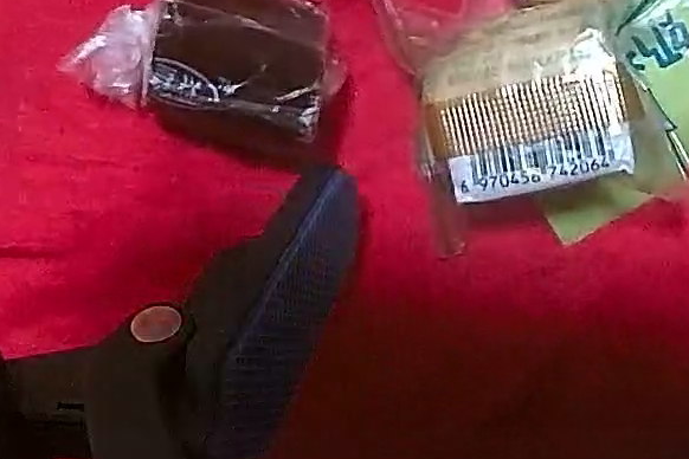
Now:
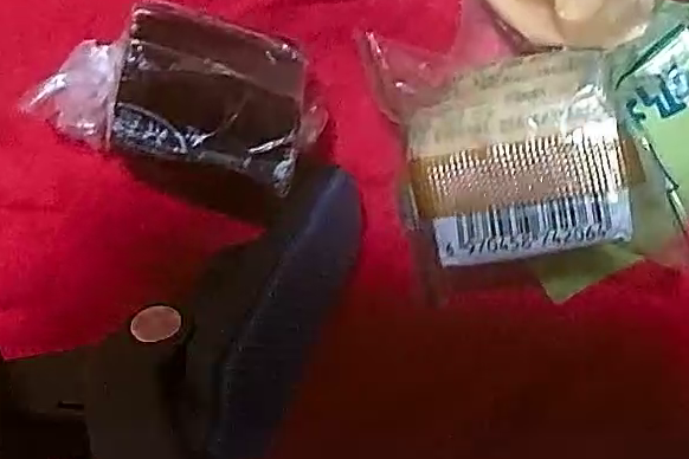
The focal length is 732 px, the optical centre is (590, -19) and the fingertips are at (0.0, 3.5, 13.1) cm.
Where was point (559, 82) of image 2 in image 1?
[561, 26]
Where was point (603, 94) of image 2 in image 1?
[602, 37]
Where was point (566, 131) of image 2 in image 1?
[569, 70]
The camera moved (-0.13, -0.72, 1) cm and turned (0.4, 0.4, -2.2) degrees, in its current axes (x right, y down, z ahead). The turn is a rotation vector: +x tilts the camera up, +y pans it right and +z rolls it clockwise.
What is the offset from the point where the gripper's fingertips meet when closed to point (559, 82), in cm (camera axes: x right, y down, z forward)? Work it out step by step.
In image 1: (561, 26)
Lens distortion: small
Without the rotation = (561, 26) rotated by (-0.4, -0.4, 2.2) degrees = (554, 30)
Parallax in y = 30 - 82 = -52 px
Pixels from centre = 30 - (-19) = 49 px
Depth = (focal length · move down - pixels from centre · move ahead) / parallax = (732 · (-0.72) - 49 · 1) / (-52) = (-527.04 - 49) / (-52) = -576.04 / (-52) = 11.1 cm
Right of the camera = (x - centre x) · depth / focal length = (559 - 590) · 11.1 / 732 = -0.5 cm
Down from the camera = (y - centre y) · depth / focal length = (82 - (-19)) · 11.1 / 732 = 1.5 cm
From the fingertips = (right, down, depth) - fingertips = (-0.5, 1.5, 11.1) - (0.0, 3.5, 13.1) = (-0.5, -2.0, -2.0) cm
Between the fingers? no
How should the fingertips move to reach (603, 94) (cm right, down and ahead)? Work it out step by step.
In image 1: (602, 37)
Lens distortion: small
Without the rotation = (602, 37) rotated by (-0.4, -0.4, 2.2) degrees = (595, 42)
Parallax in y = 42 - 94 = -52 px
Pixels from centre = 42 - (-19) = 61 px
Depth = (focal length · move down - pixels from centre · move ahead) / parallax = (732 · (-0.72) - 61 · 1) / (-52) = (-527.04 - 61) / (-52) = -588.04 / (-52) = 11.3 cm
Right of the camera = (x - centre x) · depth / focal length = (603 - 590) · 11.3 / 732 = 0.2 cm
Down from the camera = (y - centre y) · depth / focal length = (94 - (-19)) · 11.3 / 732 = 1.7 cm
From the fingertips = (right, down, depth) - fingertips = (0.2, 1.7, 11.3) - (0.0, 3.5, 13.1) = (0.2, -1.8, -1.8) cm
Between the fingers? no
